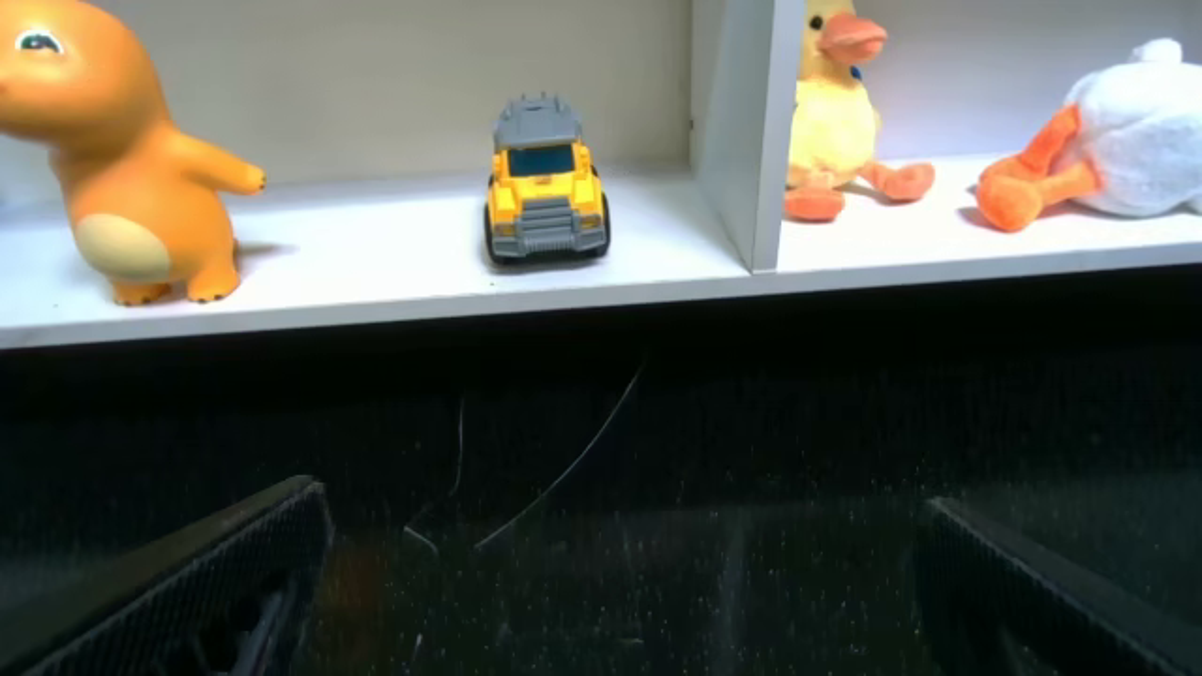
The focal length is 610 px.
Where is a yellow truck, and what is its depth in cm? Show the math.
Pixel: (549, 205)
Endpoints: (488, 183), (596, 174)
Size in pixels = √((596 − 488)² + (183 − 174)²) = 108 px
Real size ≈ 5.6 cm
Distance = focal length × real size ÷ size in pixels = 610 × 5.6 ÷ 108 = 31.6 cm
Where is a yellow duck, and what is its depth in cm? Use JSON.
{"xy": [836, 121], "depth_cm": 33.6}
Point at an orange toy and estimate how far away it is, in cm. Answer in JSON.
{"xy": [143, 175], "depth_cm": 28.2}
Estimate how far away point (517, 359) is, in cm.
42.0
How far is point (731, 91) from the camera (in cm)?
31.5
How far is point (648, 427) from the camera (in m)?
0.35
